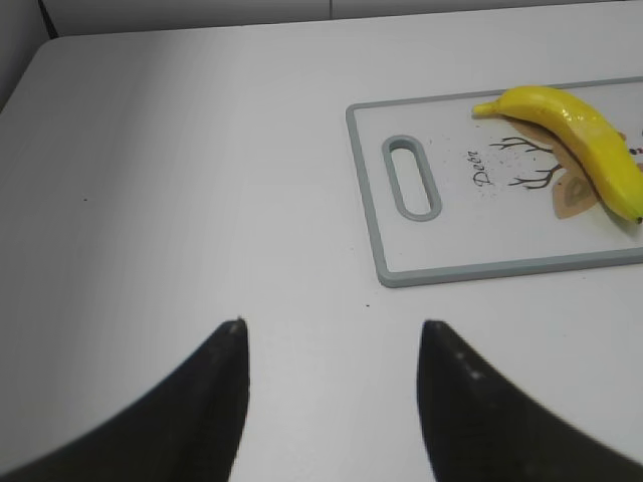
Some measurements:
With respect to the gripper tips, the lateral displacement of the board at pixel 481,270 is 11.9 centimeters to the right.
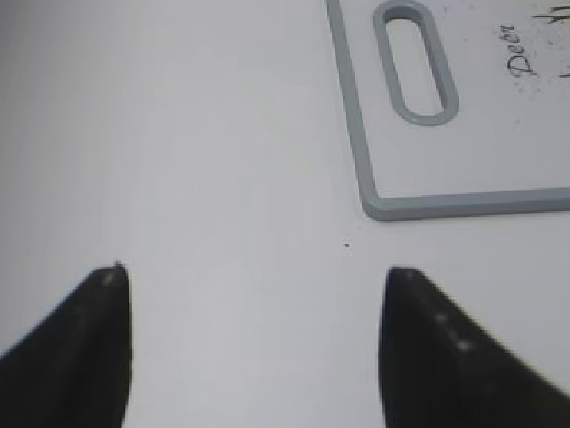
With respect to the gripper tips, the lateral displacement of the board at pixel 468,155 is 12.4 centimeters to the right.
